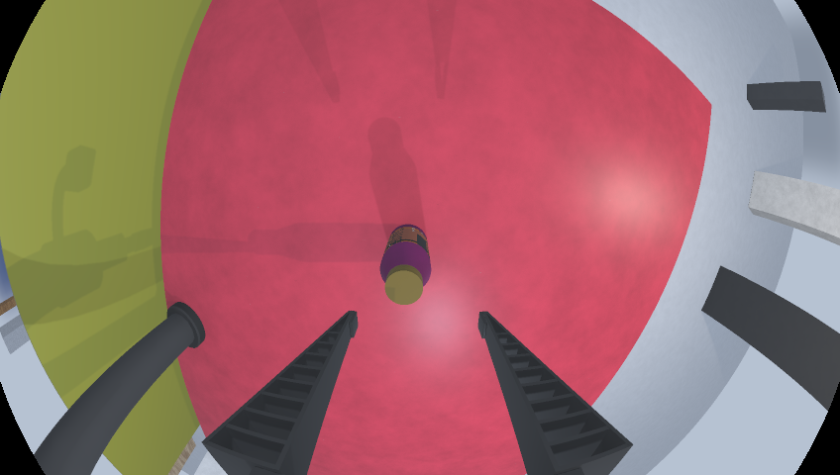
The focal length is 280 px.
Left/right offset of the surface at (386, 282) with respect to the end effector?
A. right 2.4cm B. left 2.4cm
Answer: B
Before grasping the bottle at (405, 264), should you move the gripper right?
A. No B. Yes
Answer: A
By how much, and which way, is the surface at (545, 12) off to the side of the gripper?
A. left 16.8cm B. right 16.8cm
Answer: B
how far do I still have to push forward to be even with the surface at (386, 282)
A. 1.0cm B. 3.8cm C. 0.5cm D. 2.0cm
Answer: B
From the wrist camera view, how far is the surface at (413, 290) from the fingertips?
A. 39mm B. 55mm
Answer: A
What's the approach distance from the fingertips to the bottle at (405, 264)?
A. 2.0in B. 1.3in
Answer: A
